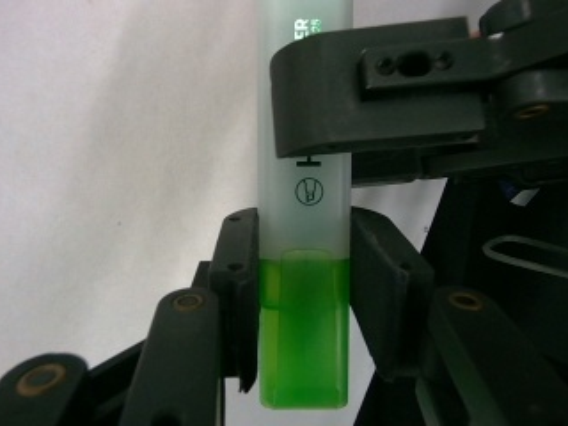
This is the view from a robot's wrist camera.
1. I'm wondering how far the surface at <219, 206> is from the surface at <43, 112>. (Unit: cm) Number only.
8.2
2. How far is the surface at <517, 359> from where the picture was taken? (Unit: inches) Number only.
2.1
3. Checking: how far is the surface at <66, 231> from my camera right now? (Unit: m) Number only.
0.160
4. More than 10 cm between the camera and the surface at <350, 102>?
No.
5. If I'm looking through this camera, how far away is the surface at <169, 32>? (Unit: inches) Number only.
6.5
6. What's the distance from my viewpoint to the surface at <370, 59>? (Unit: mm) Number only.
62
